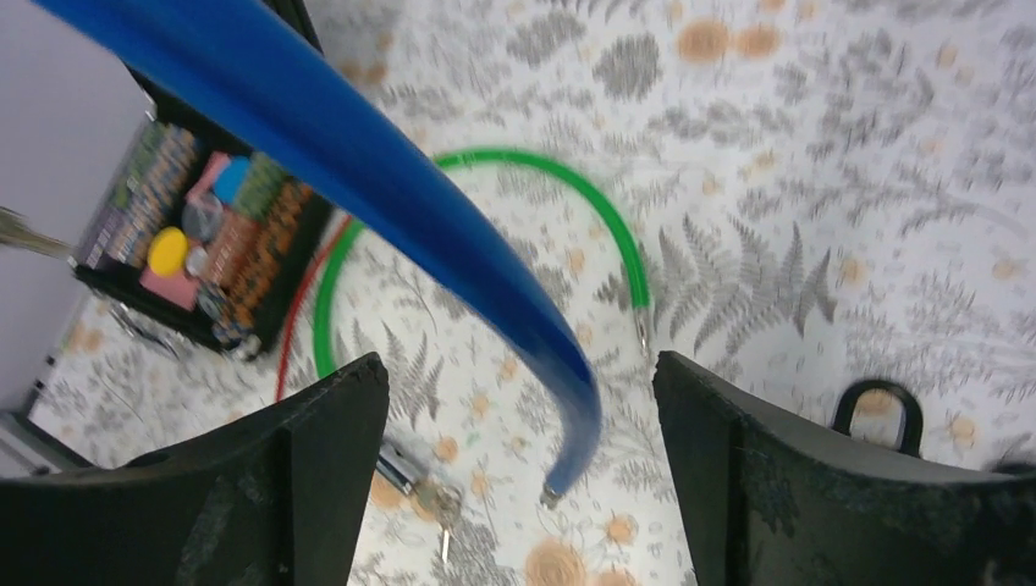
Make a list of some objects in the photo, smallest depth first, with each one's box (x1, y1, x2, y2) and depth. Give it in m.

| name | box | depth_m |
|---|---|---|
| black ring handle | [831, 378, 924, 458] | 0.297 |
| metal connector | [633, 308, 652, 370] | 0.372 |
| black storage box | [73, 0, 334, 359] | 0.511 |
| blue plastic cap | [213, 156, 250, 205] | 0.531 |
| yellow round cap | [148, 227, 189, 277] | 0.536 |

